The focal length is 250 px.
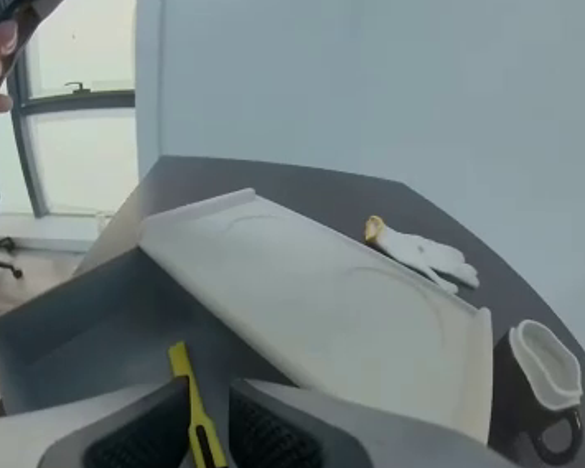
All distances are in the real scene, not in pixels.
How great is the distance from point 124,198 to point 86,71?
3.043 ft

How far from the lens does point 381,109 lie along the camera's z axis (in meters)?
1.060

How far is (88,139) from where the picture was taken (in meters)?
1.246

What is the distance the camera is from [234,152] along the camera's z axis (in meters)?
1.343

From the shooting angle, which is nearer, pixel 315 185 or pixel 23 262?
pixel 315 185

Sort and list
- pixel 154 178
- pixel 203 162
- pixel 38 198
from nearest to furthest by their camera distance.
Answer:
pixel 154 178
pixel 203 162
pixel 38 198

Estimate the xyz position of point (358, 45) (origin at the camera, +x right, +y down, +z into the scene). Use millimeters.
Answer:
(389, -940, 1166)

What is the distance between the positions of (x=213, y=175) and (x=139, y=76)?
37.73 inches

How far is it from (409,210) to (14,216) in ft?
8.351

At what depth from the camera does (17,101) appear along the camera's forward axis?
2.934 ft

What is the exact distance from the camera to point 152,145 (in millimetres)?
1190

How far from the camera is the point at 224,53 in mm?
1070

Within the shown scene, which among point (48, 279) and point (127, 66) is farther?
point (127, 66)

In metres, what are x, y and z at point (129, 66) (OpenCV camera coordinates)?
(-0.910, -1.078, 1.162)

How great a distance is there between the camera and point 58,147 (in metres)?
1.191

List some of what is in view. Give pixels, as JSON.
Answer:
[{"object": "yellow utility knife", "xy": [200, 435]}, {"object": "open box", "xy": [66, 313]}]

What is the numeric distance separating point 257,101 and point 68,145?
1334mm

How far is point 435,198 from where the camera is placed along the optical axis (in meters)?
0.962
